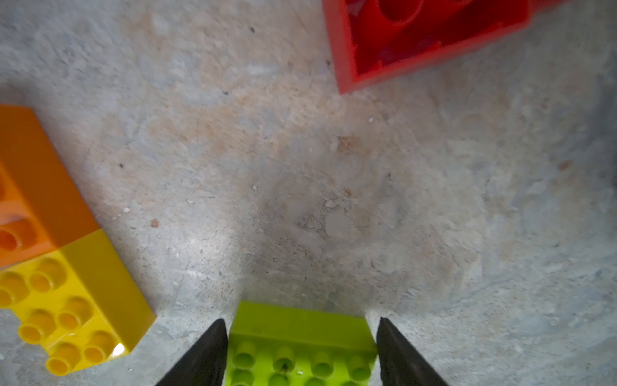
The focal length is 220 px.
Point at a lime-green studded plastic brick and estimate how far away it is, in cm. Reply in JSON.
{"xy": [301, 346], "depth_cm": 8.8}
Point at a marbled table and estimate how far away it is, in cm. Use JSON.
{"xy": [334, 167], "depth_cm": 9.0}
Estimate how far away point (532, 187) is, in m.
0.09
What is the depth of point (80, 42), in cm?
7.7
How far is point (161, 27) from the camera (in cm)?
7.6
